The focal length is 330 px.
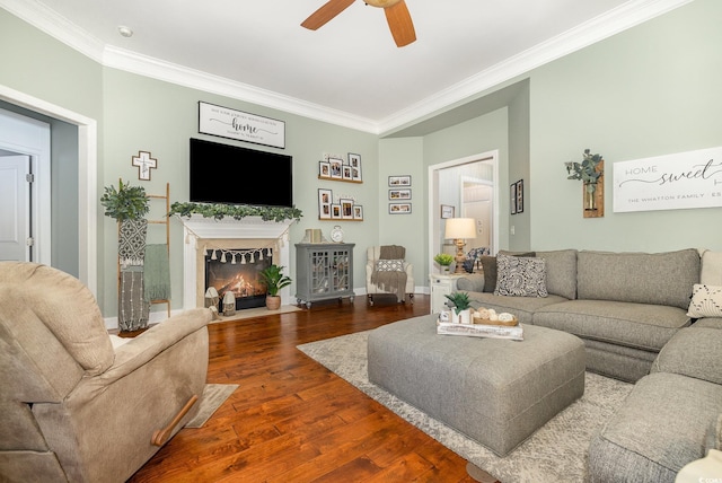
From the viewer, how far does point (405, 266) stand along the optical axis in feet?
17.1

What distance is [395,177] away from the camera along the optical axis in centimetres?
606

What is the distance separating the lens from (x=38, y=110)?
118 inches

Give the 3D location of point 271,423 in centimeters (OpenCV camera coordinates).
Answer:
(-49, 100, 181)

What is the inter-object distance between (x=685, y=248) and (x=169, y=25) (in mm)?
5112

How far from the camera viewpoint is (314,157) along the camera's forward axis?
5.29m

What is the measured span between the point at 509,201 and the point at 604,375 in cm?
275

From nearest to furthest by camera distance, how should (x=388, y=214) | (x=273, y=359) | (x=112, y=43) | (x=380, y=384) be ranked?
(x=380, y=384), (x=273, y=359), (x=112, y=43), (x=388, y=214)

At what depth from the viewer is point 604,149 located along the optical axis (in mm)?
3285

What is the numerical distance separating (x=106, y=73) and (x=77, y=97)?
20.1 inches

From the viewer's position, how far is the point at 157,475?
141 centimetres

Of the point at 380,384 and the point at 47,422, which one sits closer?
the point at 47,422

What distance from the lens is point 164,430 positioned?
1.44 m

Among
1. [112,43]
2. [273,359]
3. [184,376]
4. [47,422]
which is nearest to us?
[47,422]

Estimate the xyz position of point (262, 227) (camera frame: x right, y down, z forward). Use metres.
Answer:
(-1.38, -0.20, 4.62)

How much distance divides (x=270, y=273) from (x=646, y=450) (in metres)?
4.20

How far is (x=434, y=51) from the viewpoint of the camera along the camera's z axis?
3.72m

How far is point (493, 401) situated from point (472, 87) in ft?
13.5

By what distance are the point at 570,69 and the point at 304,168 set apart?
11.8 feet

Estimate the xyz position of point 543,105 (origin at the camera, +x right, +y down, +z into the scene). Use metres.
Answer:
(2.05, -1.53, 3.73)

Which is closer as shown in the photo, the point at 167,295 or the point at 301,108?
the point at 167,295

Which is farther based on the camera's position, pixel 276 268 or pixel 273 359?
pixel 276 268

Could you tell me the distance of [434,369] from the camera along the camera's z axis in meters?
1.75
